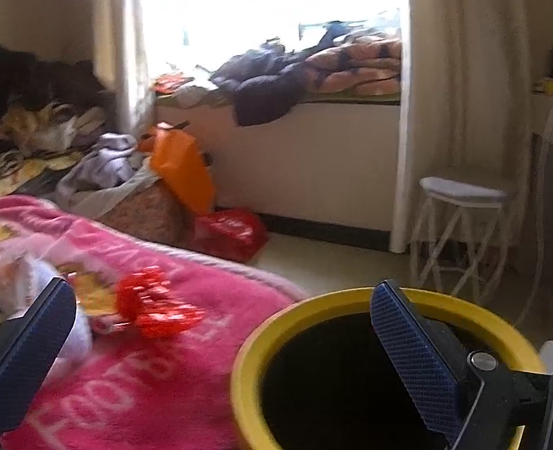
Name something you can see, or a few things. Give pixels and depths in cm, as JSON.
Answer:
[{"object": "yellow-rimmed black bin", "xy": [369, 410], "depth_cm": 34.0}]

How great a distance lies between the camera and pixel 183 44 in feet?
7.314

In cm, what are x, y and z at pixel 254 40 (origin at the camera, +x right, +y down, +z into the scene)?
(-11.3, -117.0, 210.0)

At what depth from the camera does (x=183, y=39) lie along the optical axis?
2.237 metres

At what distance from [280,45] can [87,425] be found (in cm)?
180.9

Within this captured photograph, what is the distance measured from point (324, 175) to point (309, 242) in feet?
1.082

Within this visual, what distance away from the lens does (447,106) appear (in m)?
1.157

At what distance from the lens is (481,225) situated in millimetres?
1068

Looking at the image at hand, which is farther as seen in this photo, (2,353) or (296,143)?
(296,143)

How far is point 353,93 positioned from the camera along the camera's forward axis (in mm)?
1398

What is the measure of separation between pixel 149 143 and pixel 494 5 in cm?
162.7

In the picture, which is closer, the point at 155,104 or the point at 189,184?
the point at 189,184

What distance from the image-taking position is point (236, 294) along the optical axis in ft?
1.382

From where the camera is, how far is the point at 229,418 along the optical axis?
0.879 ft

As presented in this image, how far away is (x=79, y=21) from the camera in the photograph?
196.9 cm

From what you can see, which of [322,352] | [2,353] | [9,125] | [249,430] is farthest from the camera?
[9,125]

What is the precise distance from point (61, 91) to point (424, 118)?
173.9cm

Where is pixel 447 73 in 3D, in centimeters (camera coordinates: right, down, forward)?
(63.0, -51.1, 111.0)
